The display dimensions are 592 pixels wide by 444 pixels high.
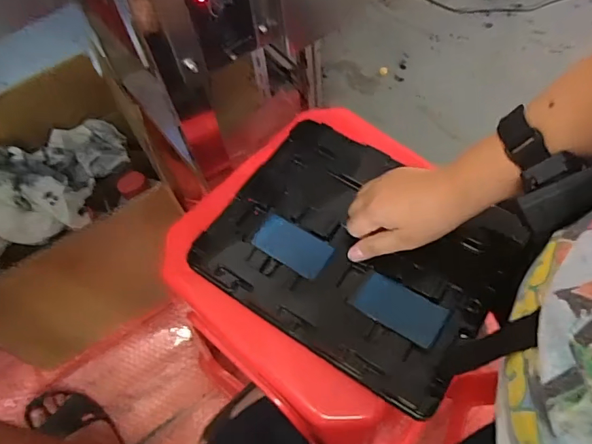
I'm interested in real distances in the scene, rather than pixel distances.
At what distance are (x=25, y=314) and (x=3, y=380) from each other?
0.680 feet

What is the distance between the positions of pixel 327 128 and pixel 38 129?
60.4 centimetres

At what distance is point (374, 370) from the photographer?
403 millimetres

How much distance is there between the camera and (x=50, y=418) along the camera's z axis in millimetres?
843

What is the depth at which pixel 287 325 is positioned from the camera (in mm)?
434

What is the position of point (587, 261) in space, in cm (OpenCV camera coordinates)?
(16.6, 2.3, 25.8)

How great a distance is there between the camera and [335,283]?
1.463ft

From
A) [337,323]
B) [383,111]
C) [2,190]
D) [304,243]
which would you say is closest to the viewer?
[337,323]

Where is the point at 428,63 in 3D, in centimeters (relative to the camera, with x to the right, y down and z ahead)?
(37.7, -44.9, 131.5)

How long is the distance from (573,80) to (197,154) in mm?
420

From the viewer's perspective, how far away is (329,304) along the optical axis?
1.429 feet

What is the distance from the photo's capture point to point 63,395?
2.931 ft

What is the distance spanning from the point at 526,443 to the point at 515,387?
0.034 metres

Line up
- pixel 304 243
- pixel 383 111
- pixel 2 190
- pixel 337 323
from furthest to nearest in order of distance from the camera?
pixel 383 111
pixel 2 190
pixel 304 243
pixel 337 323

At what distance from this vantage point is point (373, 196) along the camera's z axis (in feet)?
1.410

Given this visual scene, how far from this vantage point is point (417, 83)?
4.195 ft

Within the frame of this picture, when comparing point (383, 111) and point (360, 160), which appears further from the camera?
point (383, 111)

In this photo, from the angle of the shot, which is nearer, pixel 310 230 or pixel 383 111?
pixel 310 230

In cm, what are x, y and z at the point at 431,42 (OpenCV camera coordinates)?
(39.3, -51.8, 134.6)

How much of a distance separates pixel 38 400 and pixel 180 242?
61.4cm

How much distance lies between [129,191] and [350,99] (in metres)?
0.685

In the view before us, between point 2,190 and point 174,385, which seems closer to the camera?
point 2,190

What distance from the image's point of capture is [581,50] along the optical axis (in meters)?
1.262
